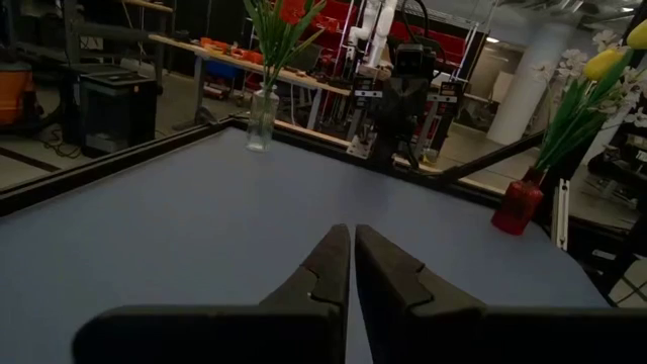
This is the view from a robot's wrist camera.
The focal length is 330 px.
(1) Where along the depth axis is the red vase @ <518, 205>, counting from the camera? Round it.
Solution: 24 inches.
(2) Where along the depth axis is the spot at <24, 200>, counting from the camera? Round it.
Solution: 13 inches.
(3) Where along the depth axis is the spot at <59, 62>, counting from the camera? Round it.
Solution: 114 inches.
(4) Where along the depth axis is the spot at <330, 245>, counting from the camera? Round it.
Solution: 3 inches.
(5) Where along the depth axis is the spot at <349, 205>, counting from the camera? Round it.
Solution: 21 inches.
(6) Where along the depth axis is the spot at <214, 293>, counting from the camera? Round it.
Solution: 12 inches.
